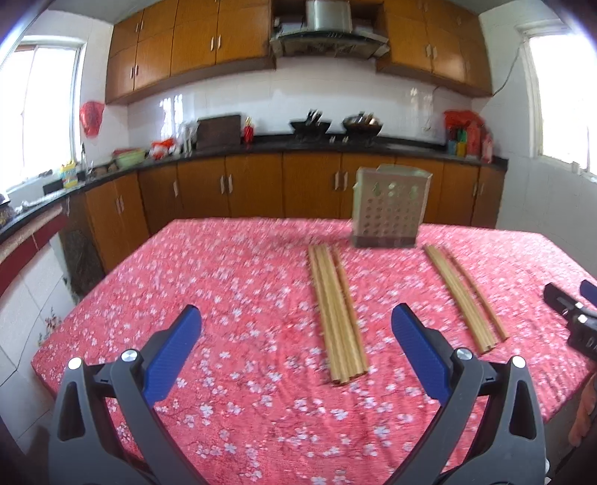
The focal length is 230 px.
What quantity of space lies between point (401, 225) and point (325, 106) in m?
1.732

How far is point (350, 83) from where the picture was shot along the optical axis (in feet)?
5.194

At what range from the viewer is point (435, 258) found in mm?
356

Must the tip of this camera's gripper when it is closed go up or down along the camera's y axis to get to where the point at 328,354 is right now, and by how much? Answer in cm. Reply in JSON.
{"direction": "down", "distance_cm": 7.3}

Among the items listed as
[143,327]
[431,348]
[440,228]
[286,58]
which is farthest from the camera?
[286,58]

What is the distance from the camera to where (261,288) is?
0.305 metres

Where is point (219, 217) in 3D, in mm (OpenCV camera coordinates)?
(-548, -186, 1552)

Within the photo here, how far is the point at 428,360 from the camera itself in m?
0.068

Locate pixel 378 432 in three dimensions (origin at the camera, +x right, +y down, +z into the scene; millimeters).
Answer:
(63, 148, 125)

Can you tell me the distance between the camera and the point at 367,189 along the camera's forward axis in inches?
13.92

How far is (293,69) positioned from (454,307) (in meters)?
2.057

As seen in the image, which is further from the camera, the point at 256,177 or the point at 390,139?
the point at 390,139

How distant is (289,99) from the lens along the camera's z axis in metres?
1.671

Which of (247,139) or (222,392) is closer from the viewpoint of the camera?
(222,392)

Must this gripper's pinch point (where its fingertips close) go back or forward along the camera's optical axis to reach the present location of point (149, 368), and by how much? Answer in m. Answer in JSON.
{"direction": "back", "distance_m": 0.073}

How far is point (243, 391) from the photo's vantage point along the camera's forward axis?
0.165 meters

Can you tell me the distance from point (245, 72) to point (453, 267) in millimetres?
2063

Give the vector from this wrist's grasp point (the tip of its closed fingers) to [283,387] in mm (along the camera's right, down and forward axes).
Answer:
(-12, 91, 41)

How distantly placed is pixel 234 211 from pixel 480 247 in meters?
1.434

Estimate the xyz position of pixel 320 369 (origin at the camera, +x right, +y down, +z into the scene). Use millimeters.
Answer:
(21, 116, 189)

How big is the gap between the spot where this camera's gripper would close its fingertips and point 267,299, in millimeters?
161

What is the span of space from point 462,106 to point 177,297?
8.809ft

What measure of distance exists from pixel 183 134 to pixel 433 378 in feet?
7.193

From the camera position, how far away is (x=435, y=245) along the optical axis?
1.347 feet

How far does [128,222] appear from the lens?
4.400 feet

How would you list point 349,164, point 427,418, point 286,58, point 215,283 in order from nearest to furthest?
point 427,418, point 215,283, point 349,164, point 286,58

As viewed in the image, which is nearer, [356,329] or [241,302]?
[356,329]
